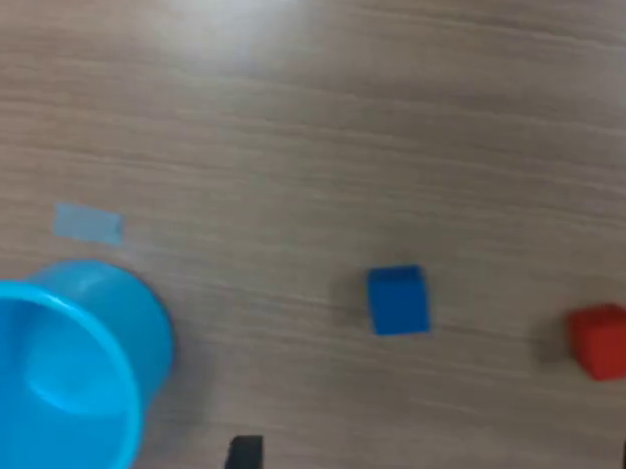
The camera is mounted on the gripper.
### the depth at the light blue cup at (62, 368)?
317 millimeters

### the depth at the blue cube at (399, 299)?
277 millimeters

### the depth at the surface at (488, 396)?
313 millimeters

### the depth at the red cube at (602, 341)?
277 millimeters

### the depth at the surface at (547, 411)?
312 millimeters

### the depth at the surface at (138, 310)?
281 millimeters

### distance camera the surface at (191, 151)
297 millimeters

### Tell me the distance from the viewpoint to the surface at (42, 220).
308 millimeters

